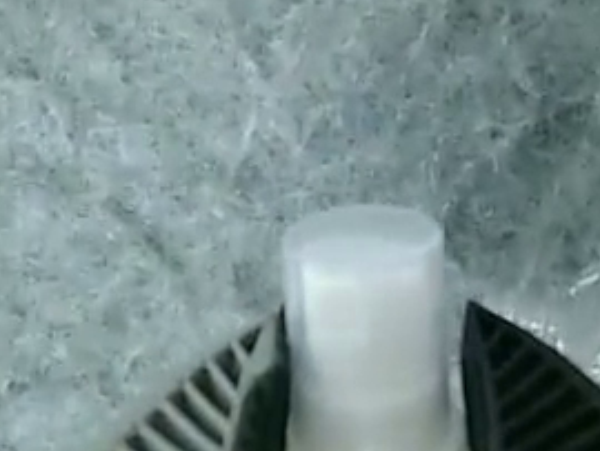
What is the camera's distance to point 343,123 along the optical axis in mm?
200

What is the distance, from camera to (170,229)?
0.207 m

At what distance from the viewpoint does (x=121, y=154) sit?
0.687 feet

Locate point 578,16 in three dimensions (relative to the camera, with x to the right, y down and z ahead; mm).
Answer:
(54, -41, 190)

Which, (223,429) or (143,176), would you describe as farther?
(143,176)

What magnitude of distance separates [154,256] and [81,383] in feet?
0.099

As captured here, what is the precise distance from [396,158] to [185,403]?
9.4 centimetres

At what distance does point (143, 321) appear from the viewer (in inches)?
8.22

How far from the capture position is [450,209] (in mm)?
196

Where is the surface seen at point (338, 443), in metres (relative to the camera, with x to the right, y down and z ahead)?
(0.005, 0.027, 0.124)

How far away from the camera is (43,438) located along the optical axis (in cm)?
21.4

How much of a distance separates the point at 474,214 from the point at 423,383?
0.077 m

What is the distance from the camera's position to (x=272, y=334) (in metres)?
0.129

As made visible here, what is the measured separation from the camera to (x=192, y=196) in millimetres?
207

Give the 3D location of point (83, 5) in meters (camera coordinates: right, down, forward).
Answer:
(-0.043, -0.044, 0.211)

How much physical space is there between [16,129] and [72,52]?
0.064 feet

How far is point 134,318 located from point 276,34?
0.211 ft

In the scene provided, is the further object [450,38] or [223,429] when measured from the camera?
[450,38]

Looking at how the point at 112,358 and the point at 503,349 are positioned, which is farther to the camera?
the point at 112,358

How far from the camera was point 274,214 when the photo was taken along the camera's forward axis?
0.666ft
